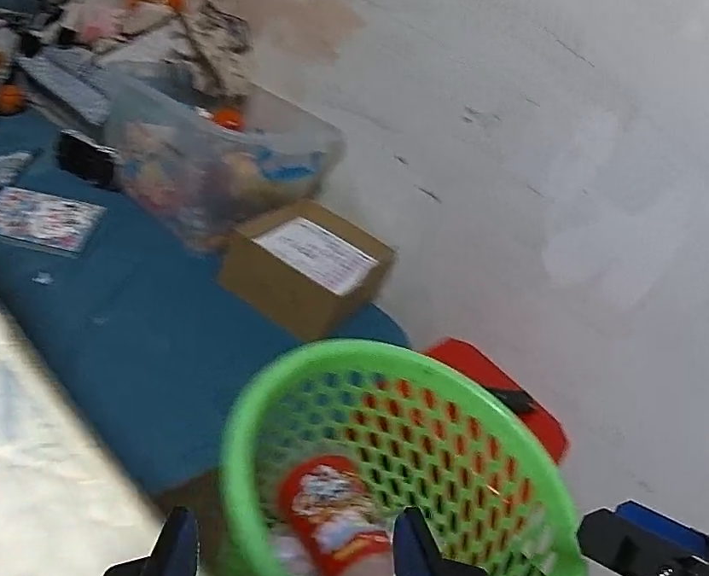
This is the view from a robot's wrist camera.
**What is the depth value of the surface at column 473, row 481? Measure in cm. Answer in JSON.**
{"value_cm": 42.1}

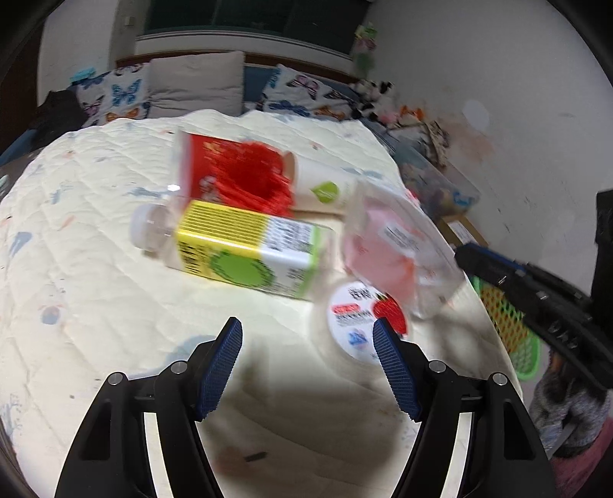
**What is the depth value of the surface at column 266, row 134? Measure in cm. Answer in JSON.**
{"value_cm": 39.4}

